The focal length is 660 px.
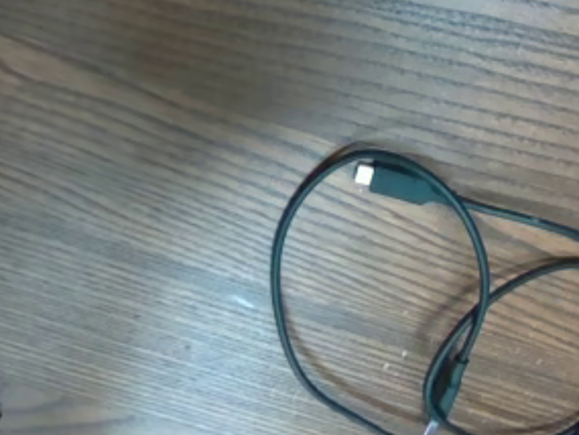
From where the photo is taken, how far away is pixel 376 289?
29.5 centimetres

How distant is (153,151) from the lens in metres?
0.266

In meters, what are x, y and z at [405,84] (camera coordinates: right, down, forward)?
(0.045, -0.052, 0.253)

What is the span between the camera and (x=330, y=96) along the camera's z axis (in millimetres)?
255

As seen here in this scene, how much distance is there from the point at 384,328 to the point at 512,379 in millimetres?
70

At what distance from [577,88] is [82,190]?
0.203 metres

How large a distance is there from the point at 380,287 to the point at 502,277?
0.054m

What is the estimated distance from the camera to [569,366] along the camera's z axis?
1.033 feet

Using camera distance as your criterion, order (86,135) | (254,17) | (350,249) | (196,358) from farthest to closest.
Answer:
1. (196,358)
2. (350,249)
3. (86,135)
4. (254,17)

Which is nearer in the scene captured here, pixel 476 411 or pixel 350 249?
pixel 350 249

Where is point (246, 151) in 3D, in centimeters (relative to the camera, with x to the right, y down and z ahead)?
(-1.7, -2.7, 26.6)

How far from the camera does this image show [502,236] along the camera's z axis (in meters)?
0.284

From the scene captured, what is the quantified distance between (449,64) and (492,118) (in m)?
0.029

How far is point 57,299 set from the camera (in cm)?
29.7

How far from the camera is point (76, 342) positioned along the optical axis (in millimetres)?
308

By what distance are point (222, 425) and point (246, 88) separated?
6.72 inches

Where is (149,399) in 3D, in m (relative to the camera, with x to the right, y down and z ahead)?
(-0.067, 0.087, 0.323)

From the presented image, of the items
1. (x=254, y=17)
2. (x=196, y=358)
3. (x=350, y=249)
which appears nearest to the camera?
(x=254, y=17)

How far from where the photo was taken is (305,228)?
28.1 cm

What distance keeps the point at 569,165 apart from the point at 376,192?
81mm

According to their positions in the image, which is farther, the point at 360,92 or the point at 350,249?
the point at 350,249

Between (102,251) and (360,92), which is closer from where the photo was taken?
(360,92)

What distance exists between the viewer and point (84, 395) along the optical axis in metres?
0.321
